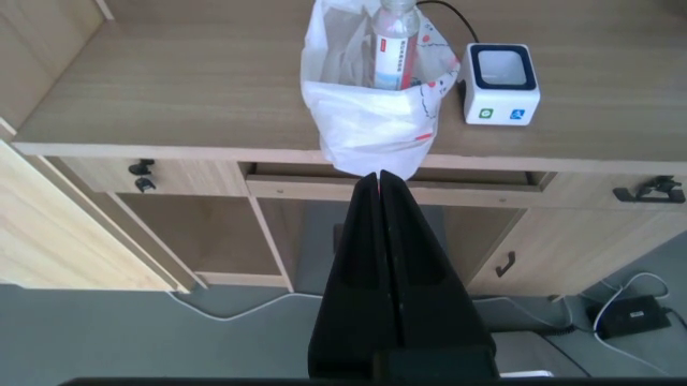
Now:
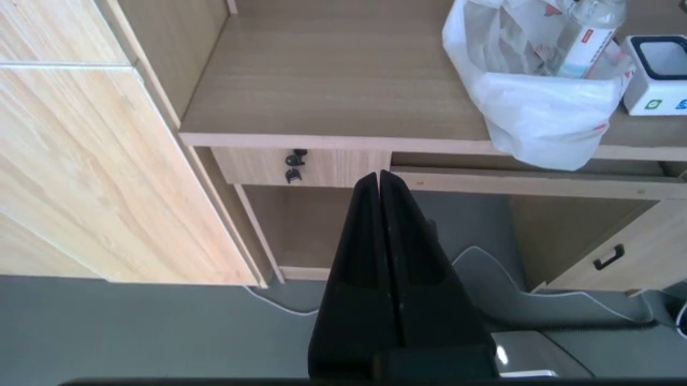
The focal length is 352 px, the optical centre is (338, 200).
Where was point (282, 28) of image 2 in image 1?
[155, 36]
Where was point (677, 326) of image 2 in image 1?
[595, 331]
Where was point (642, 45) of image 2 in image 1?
[480, 54]
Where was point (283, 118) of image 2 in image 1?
[120, 128]
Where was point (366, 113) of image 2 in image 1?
[205, 122]
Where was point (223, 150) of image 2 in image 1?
[73, 159]
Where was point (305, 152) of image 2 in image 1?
[152, 162]
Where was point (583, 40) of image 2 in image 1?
[381, 49]
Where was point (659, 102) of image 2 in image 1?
[491, 111]
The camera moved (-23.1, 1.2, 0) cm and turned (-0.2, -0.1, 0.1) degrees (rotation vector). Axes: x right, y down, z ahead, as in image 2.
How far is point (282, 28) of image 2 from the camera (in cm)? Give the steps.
In image 1: (155, 36)
Lens distortion: small
Without the rotation = (155, 36) rotated by (0.2, 0.1, -0.1) degrees = (155, 35)
Parallax in x = 155 - 282 = -127 px
Pixels from centre = 155 - 338 = -183 px
Depth = (focal length · move right - pixels from centre · move ahead) / parallax = (352 · (-23.1) - (-183) · 0) / (-127) = (-8131.2 - 0) / (-127) = -8131.2 / (-127) = 64.0 cm
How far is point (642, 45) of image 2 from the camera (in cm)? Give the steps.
In image 1: (480, 54)
Lens distortion: too large to triangulate
Estimated depth ≈ 49.7 cm
